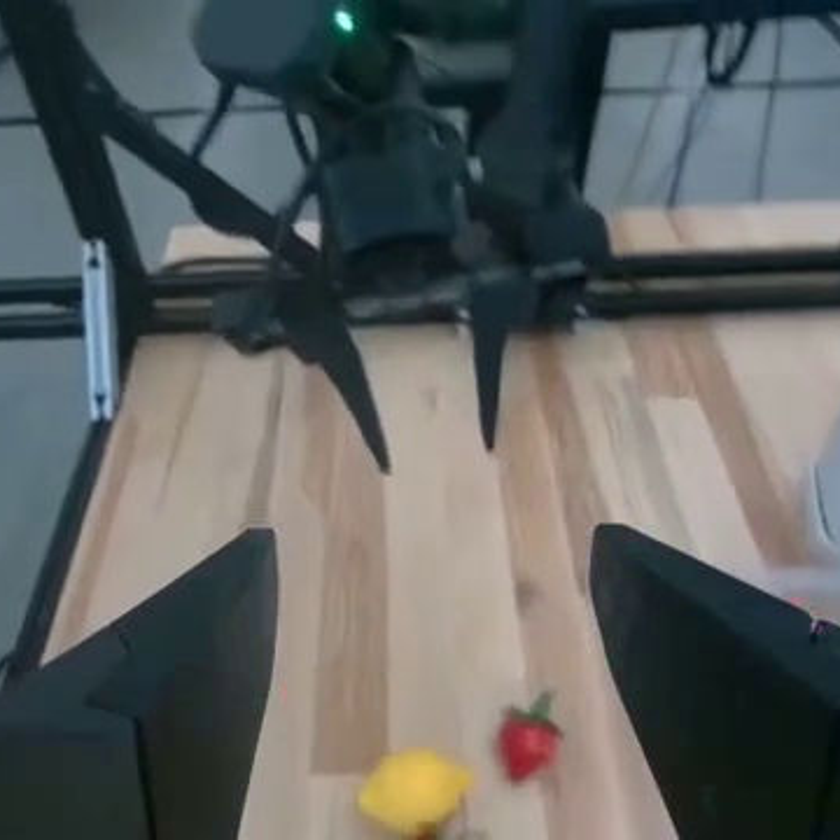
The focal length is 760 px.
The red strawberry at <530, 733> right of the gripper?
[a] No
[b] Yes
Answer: [b]
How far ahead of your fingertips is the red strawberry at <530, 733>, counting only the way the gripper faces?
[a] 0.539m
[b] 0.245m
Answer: [b]
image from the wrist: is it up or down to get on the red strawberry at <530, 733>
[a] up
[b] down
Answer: [b]
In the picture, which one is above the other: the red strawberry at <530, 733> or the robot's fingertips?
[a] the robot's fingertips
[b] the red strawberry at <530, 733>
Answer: [a]
